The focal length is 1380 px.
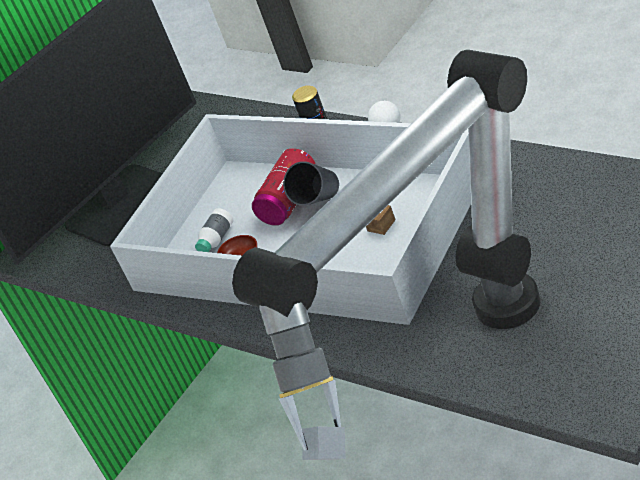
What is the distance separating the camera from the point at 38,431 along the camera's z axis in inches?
139.87

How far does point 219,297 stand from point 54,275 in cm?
41.7

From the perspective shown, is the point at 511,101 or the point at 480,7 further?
the point at 480,7

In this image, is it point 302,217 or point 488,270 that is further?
point 302,217

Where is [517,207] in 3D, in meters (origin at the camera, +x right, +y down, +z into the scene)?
(0.365, -0.060, 2.549)

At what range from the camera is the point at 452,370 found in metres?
2.294

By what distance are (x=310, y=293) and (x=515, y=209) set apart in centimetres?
65.1

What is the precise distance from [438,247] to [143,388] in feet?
3.783

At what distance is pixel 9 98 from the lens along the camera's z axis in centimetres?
263.2

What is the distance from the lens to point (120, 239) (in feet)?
8.633

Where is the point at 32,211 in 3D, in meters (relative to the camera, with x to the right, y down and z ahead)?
(-0.572, -0.057, 2.742)

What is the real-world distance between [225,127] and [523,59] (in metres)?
1.552

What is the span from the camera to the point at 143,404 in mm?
3384

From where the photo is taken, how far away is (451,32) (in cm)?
436.3

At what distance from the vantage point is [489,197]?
2209 millimetres

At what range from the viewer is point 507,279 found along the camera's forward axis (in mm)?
2249

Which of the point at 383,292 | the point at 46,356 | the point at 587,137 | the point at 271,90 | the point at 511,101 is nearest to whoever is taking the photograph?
the point at 511,101
